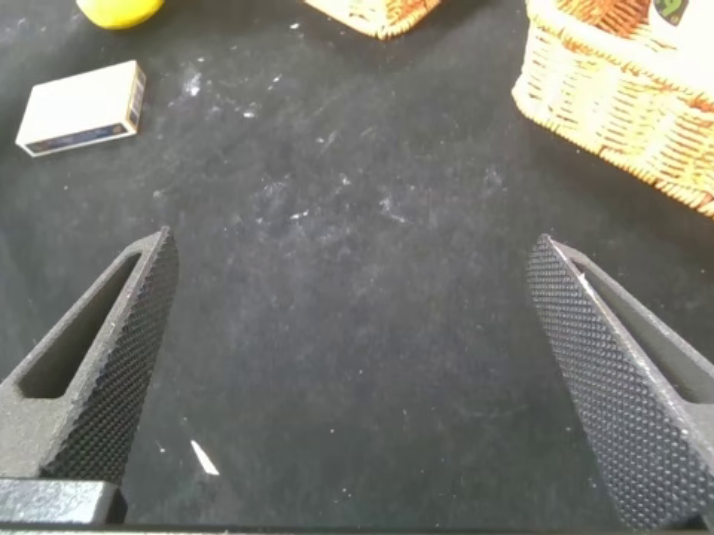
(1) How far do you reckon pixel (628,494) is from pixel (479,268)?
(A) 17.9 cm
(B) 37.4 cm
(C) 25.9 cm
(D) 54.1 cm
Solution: A
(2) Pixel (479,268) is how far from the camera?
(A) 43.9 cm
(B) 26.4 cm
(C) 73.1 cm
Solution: B
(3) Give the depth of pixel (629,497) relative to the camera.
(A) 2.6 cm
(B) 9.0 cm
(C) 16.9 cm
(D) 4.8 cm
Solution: B
